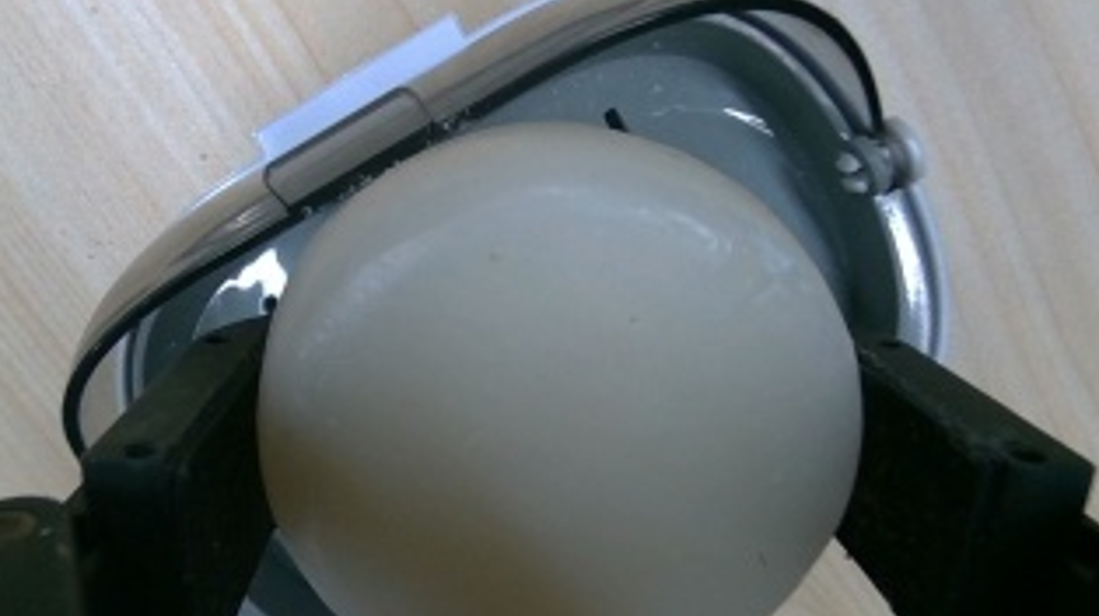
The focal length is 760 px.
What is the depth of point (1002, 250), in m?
0.159
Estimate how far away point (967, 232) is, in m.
0.158
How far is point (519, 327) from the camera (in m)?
0.072
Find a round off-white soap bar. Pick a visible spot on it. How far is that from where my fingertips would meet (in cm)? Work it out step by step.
Where the fingertips would meet: at (534, 376), depth ≈ 11.2 cm
Round off-white soap bar: at (561, 407), depth ≈ 7.4 cm
Forward = object depth − fingertip depth = 7.4 − 11.2 = -3.8 cm
Right of the fingertips ≈ 0.0 cm
Down from the fingertips ≈ 0.0 cm
Straight-line distance = √(forward² + right² + down²) = √((-3.8)² + 0.0² + 0.0²) = 3.8 cm
